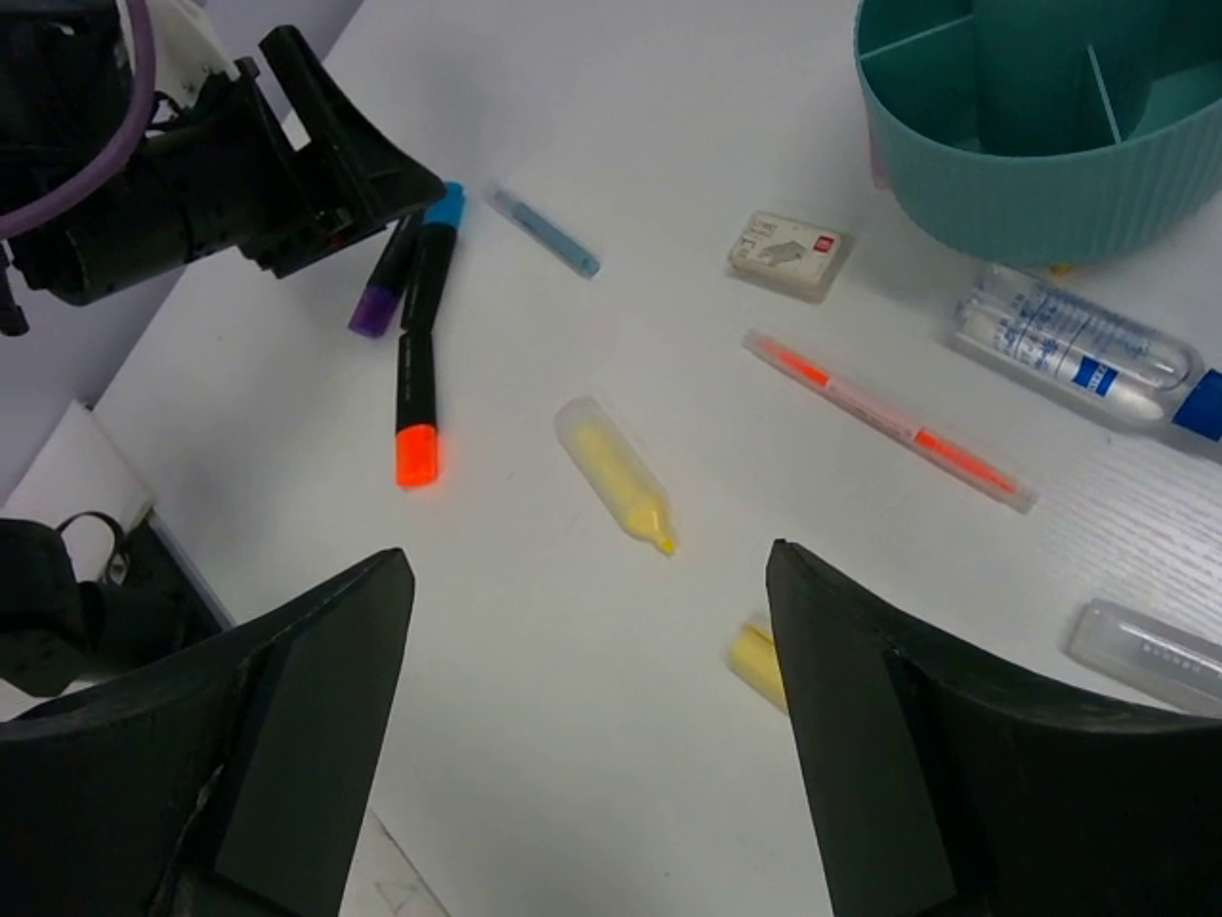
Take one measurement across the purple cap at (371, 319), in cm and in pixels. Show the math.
Real span ≈ 3.5 cm
Edge pixels: (363, 336), (386, 289)
Span in the image = √((386 - 363)² + (336 - 289)²) = 52 px
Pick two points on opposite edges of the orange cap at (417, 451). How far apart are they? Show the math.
Real span ≈ 3.7 cm
Edge pixels: (417, 425), (417, 486)
Span in the image = 486 - 425 = 61 px
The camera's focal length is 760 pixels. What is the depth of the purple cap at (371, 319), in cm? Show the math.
Depth = focal length × real span / span in the image = 760 × 3.5 / 52 = 51.2 cm
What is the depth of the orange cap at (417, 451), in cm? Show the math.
Depth = focal length × real span / span in the image = 760 × 3.7 / 61 = 46.1 cm
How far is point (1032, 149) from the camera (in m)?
0.30
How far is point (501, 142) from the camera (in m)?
0.52
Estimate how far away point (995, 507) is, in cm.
31.2
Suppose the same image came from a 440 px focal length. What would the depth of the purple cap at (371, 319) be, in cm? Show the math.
Depth = focal length × real span / span in the image = 440 × 3.5 / 52 = 29.6 cm
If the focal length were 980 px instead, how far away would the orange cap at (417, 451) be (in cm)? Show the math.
Depth = focal length × real span / span in the image = 980 × 3.7 / 61 = 59.4 cm
